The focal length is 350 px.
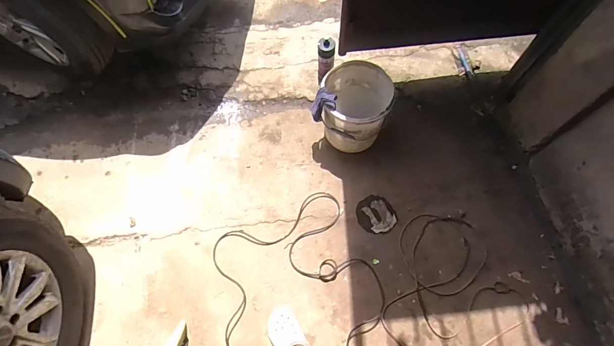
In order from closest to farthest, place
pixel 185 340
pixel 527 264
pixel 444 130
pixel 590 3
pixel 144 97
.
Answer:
1. pixel 185 340
2. pixel 590 3
3. pixel 527 264
4. pixel 444 130
5. pixel 144 97

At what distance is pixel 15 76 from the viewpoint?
1.762 metres

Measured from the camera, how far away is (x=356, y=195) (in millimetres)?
1554

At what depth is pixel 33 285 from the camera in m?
1.178

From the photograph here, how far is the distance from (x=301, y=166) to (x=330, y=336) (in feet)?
2.340

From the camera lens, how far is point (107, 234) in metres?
1.528

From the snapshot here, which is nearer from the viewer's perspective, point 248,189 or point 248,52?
point 248,189

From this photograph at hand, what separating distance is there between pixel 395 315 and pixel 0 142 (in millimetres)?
1953

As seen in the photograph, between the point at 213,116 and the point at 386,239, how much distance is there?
101.5 cm

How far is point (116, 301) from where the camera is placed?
1.402 meters

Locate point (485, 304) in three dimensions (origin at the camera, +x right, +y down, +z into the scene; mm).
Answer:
(700, 512, 1385)

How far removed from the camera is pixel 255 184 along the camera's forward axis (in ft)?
5.212

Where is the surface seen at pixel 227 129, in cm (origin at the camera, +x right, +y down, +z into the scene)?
(-38.4, -21.2, 172.0)

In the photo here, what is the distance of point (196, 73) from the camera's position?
1.826m

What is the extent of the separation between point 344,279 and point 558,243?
34.08 inches

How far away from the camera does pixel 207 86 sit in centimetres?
181.7

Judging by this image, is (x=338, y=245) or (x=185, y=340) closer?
(x=185, y=340)

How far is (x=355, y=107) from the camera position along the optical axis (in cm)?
162.9

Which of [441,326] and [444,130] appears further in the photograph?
[444,130]

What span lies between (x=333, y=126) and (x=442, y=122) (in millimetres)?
599

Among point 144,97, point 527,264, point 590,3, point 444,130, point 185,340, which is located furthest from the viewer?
point 144,97

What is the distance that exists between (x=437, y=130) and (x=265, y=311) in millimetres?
1127

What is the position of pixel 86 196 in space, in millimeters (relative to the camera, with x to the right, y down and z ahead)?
(-1001, 104, 1608)
